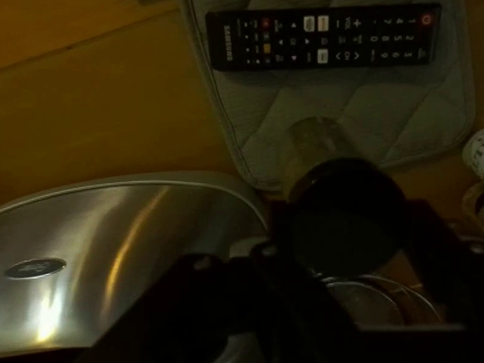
### What's the distance between the quilted potholder at (381, 104) and the Samsung remote at (323, 37)? Round it. Say it as you would aloud.
three inches

